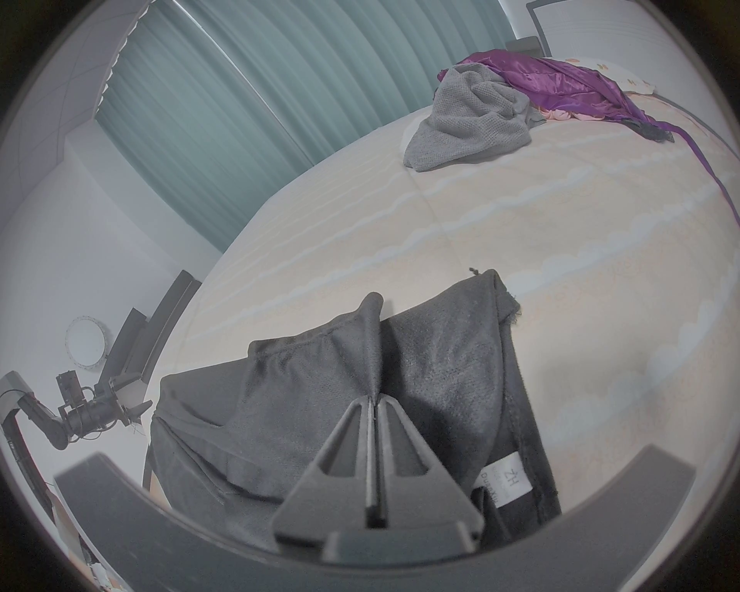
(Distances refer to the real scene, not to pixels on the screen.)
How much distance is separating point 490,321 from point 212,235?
283.2cm

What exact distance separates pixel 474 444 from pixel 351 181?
1.457 feet

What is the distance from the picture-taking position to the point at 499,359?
0.077 m

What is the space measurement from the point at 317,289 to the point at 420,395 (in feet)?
0.480

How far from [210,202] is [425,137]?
234.9 cm

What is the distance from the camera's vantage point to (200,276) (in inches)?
78.29

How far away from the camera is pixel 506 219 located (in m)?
0.130

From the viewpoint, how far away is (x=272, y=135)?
3.776 ft

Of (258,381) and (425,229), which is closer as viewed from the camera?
(258,381)

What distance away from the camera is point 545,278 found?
9.3 cm

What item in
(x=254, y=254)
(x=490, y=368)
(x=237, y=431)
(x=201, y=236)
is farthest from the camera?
(x=201, y=236)

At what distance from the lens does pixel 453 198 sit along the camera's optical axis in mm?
176

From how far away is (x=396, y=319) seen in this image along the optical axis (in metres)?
0.117

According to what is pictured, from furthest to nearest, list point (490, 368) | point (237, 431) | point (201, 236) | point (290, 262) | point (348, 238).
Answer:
point (201, 236), point (290, 262), point (348, 238), point (237, 431), point (490, 368)

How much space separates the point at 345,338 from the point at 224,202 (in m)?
2.297

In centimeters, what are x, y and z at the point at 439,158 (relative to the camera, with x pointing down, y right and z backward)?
(-17.2, 8.7, -21.4)

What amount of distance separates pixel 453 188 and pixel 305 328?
20.3cm

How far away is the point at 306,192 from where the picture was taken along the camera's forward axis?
56.2 cm

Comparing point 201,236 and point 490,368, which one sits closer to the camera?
point 490,368

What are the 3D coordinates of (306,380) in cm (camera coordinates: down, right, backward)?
(5.7, -4.3, -12.7)

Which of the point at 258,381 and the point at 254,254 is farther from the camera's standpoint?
the point at 254,254

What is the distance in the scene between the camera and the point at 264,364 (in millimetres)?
154

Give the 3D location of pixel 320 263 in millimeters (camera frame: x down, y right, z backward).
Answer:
(-39, -58, -230)
